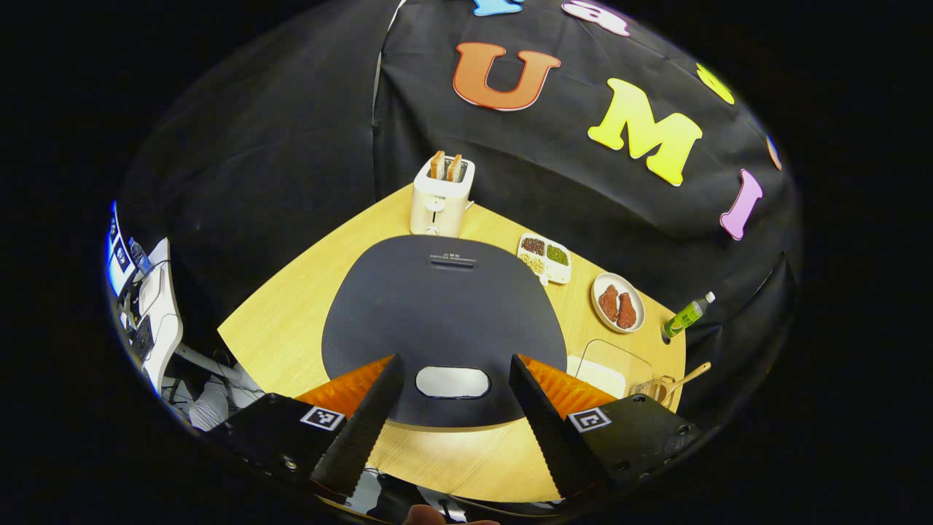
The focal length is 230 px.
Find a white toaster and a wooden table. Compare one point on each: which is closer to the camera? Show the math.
White toaster: at (441, 195), depth ≈ 45.3 cm
Wooden table: at (292, 321), depth ≈ 33.8 cm
Compare the depths: 33.8 < 45.3
Closer: wooden table
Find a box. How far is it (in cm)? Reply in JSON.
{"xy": [609, 361], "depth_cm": 37.1}
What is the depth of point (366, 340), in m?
0.179
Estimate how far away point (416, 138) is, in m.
0.740
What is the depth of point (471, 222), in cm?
63.2
